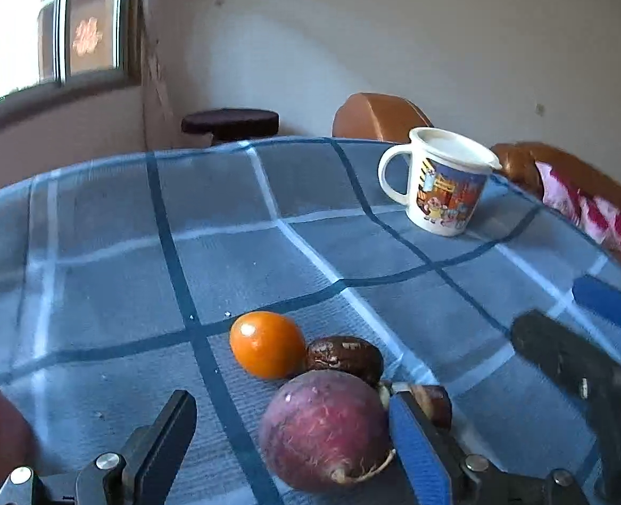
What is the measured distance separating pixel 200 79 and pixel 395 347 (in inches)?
100.09

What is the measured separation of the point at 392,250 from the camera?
292 mm

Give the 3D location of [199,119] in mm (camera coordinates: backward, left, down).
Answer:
(-1852, 666, -859)

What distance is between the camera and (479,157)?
0.306 meters

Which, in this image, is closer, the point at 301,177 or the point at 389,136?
the point at 301,177

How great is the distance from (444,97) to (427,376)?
252.2cm

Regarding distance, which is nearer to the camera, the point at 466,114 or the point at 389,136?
the point at 389,136

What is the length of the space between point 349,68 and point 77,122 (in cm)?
177.5

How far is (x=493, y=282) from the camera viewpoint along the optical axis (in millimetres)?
271

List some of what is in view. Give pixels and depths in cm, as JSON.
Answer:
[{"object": "orange", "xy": [266, 344], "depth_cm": 15.1}, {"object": "dark brown fruit", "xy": [344, 358], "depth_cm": 13.9}, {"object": "purple round fruit", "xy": [325, 435], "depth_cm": 9.6}]

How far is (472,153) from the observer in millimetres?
315

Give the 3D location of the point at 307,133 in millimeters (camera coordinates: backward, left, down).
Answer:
(-2373, 14, -907)

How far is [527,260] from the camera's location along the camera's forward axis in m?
0.295

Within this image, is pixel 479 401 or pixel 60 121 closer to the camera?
pixel 479 401

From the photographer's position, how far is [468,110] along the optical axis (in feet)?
7.082

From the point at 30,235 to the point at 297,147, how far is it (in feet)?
0.944

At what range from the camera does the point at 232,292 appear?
8.57 inches

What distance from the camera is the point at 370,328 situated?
0.197m
